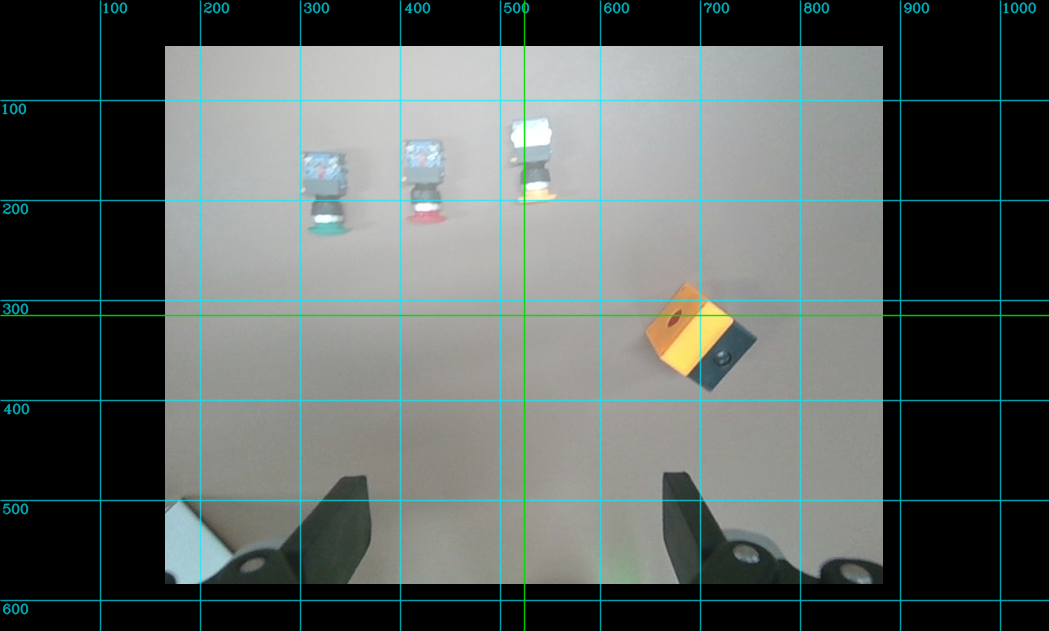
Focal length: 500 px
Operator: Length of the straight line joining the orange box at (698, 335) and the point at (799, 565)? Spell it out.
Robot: four hundred fourteen millimetres
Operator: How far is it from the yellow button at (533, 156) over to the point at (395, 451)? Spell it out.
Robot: three hundred seventy-six millimetres
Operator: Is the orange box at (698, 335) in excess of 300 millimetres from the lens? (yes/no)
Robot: yes
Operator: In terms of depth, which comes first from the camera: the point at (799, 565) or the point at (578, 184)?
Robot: the point at (578, 184)
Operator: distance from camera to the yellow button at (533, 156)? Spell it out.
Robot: four hundred sixty-seven millimetres
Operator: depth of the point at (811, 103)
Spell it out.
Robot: four hundred sixty-eight millimetres
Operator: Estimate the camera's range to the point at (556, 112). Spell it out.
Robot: four hundred seventy-nine millimetres
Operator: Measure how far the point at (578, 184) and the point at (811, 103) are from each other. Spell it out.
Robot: two hundred forty-one millimetres
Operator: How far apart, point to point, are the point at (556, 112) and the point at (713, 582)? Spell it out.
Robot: four hundred fifty-seven millimetres
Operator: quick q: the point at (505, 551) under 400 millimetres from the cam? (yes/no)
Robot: no
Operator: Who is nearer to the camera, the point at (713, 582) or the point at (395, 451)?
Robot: the point at (713, 582)
